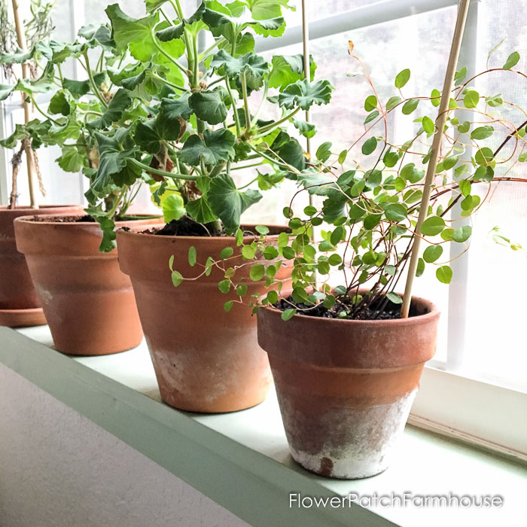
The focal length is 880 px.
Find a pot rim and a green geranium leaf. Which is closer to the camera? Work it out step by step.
Pot rim: pixel (368, 322), depth ~ 59.1 cm
Green geranium leaf: pixel (114, 162), depth ~ 68.6 cm
Depths: 59.1 < 68.6
Closer: pot rim
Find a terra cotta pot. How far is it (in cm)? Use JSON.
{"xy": [196, 324], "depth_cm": 71.1}
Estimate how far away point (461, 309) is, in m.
0.731
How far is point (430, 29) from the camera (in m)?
0.730
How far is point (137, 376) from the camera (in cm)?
82.8
